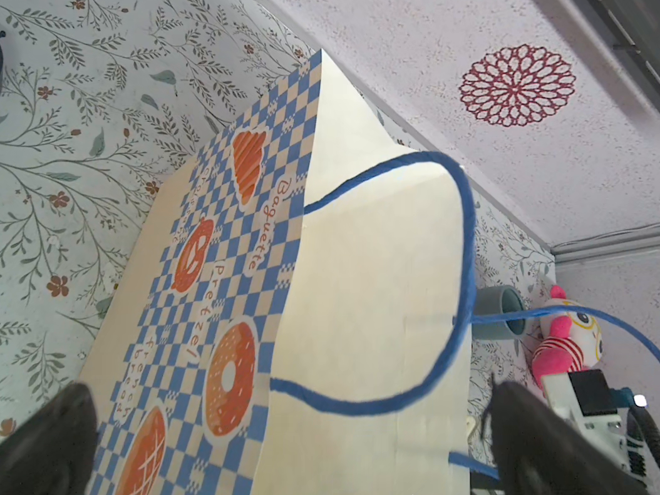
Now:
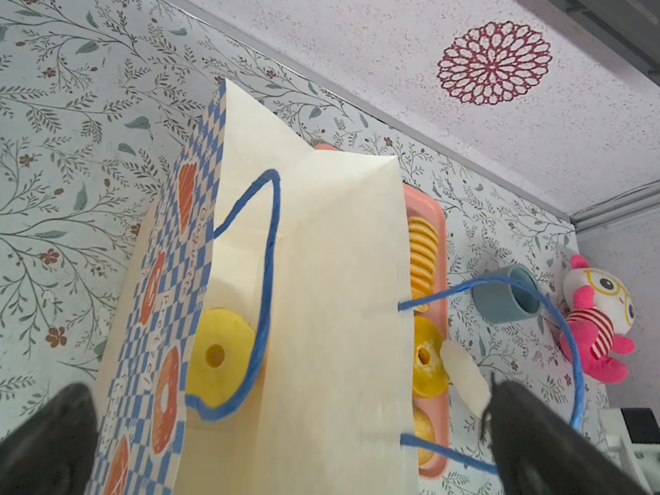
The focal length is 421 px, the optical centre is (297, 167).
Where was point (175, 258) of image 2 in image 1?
[234, 228]
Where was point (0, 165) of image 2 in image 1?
[16, 92]
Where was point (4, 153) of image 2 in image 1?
[23, 80]
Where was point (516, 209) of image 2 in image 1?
[506, 232]
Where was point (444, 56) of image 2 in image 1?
[471, 69]
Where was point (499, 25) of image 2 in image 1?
[532, 49]
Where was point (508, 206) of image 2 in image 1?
[500, 228]
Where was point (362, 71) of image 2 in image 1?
[386, 68]
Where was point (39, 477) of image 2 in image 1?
on the gripper
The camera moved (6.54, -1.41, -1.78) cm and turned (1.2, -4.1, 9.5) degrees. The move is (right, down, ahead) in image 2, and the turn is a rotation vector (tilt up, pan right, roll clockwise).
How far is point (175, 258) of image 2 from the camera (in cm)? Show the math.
In image 1: (234, 228)
Lens distortion: small
With the camera's turn undone = (234, 228) rotated by (-1.2, 4.1, -9.5) degrees = (276, 244)
Disparity in x = 276 - 175 = 101 px
Pixels from centre = 276 - 297 = -21 px
Depth = (focal length · move right - pixels from centre · move ahead) / disparity = (421 · 6.54 - (-21) · (-1.78)) / 101 = (2753.34 - 37.38) / 101 = 2715.96 / 101 = 26.9 cm
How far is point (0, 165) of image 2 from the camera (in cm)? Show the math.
In image 1: (16, 92)
Lens distortion: small
With the camera's turn undone = (16, 92) rotated by (-1.2, 4.1, -9.5) degrees = (51, 147)
Disparity in x = 51 - 0 = 51 px
Pixels from centre = 51 - 297 = -246 px
Depth = (focal length · move right - pixels from centre · move ahead) / disparity = (421 · 6.54 - (-246) · (-1.78)) / 51 = (2753.34 - 437.88) / 51 = 2315.46 / 51 = 45.4 cm
